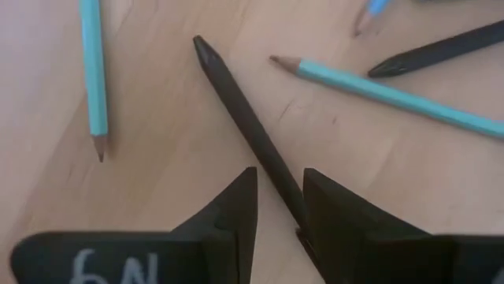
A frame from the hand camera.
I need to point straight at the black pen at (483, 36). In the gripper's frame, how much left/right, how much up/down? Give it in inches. It's 4.1 inches right and 2.3 inches up in the gripper's frame.
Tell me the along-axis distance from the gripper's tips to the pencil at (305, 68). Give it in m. That'd be 0.025 meters.
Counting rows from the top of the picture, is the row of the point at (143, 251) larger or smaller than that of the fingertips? The row number is larger for the point at (143, 251).
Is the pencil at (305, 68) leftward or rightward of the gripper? The answer is right.
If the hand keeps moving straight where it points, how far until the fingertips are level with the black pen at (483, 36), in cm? 4.0 centimeters or so.
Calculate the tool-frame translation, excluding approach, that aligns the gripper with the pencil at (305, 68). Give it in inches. To center the pencil at (305, 68) on the tool axis, the gripper moves 0.5 inches right and 1.8 inches up.
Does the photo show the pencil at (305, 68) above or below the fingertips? In the photo, the pencil at (305, 68) is above the fingertips.
